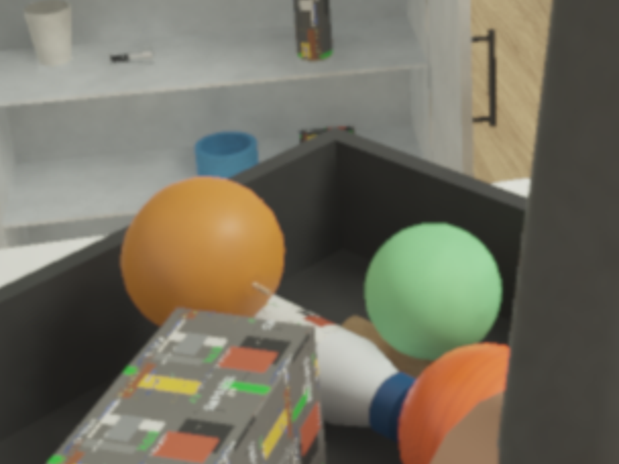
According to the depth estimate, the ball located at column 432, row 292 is 26.2 inches from the camera.
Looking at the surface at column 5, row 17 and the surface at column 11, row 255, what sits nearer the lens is the surface at column 11, row 255.
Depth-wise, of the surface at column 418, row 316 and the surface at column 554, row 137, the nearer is the surface at column 554, row 137.
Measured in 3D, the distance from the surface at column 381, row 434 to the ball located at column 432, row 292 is 2.8 inches.
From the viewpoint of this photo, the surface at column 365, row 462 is 26.4 inches away.
